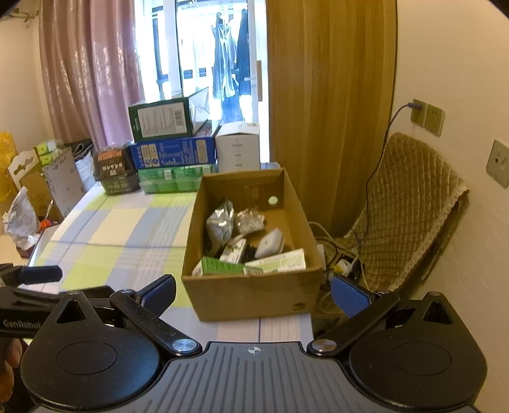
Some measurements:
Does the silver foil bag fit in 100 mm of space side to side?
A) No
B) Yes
B) Yes
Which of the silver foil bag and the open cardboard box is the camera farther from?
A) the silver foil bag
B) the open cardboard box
A) the silver foil bag
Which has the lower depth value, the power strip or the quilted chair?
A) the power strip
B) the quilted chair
B) the quilted chair
